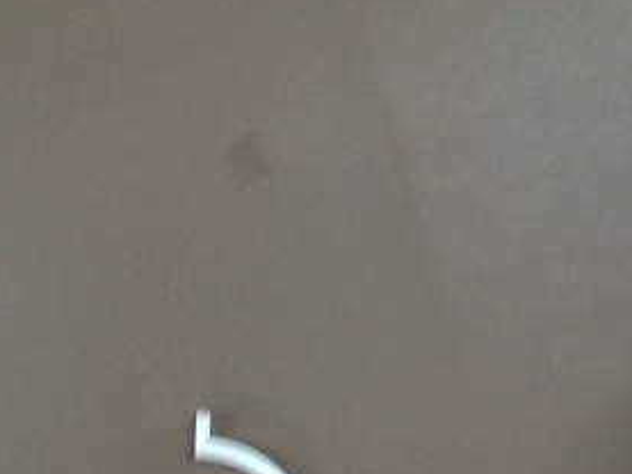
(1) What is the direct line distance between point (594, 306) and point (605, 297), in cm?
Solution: 1.0 cm
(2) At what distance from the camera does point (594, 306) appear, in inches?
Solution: 23.1 in
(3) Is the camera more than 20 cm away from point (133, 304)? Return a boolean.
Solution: True
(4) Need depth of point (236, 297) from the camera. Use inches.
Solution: 22.6 in
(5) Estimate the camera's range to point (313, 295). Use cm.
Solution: 57.8 cm
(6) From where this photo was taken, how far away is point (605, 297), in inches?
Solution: 23.1 in
